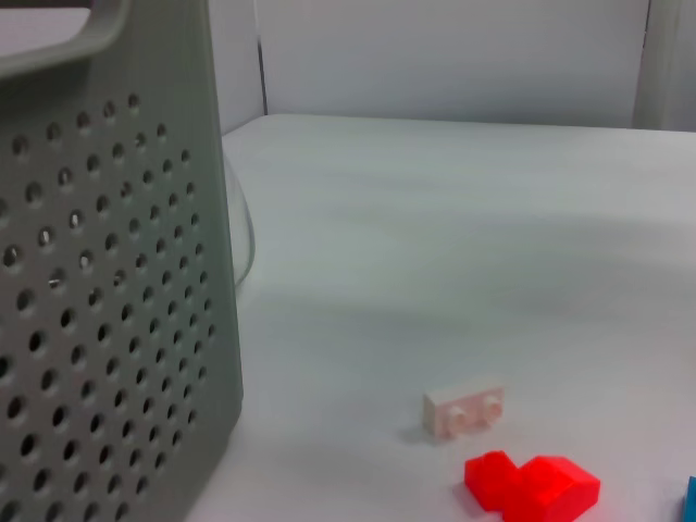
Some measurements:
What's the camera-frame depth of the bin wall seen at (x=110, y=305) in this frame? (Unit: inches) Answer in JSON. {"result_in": 6.7}
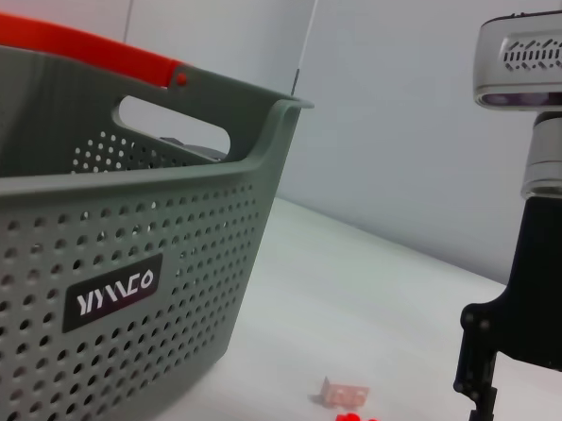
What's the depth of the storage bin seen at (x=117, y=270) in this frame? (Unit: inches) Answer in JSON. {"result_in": 9.7}
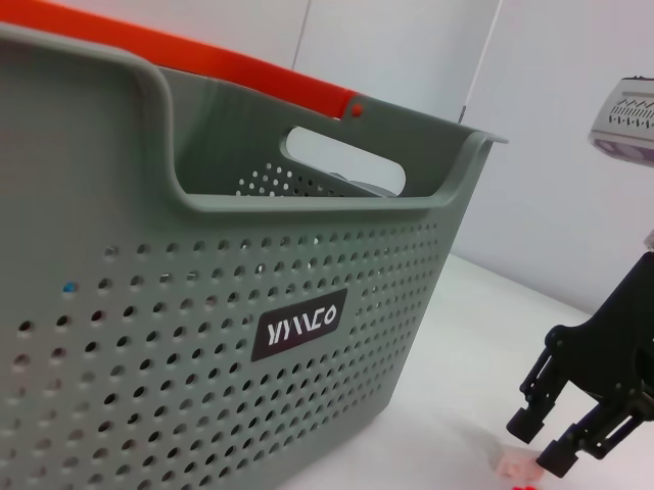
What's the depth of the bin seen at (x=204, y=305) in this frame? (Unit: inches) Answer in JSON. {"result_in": 8.3}
